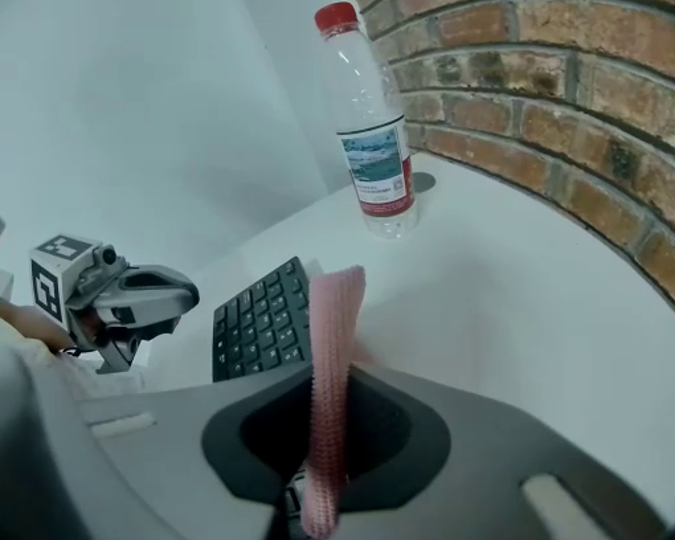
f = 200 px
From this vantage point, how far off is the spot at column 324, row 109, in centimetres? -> 35.1 centimeters
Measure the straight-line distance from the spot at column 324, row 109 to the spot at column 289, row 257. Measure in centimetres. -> 33.3 centimeters
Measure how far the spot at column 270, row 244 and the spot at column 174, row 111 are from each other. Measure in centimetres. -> 34.8 centimeters
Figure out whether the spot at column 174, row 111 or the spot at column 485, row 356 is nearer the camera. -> the spot at column 485, row 356
